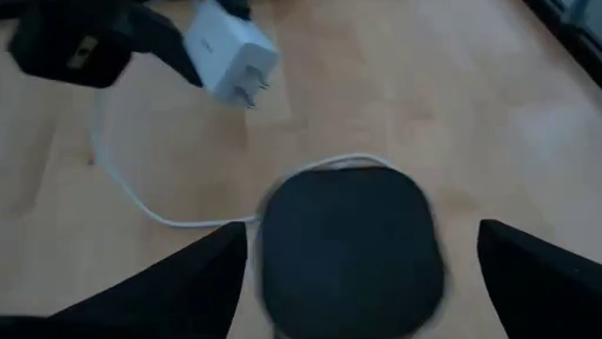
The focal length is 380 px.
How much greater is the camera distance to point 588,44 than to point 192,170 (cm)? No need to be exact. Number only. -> 5
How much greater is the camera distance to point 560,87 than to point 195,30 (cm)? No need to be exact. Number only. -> 16
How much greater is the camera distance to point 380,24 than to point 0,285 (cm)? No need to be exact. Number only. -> 16
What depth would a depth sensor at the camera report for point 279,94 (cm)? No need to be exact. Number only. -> 37
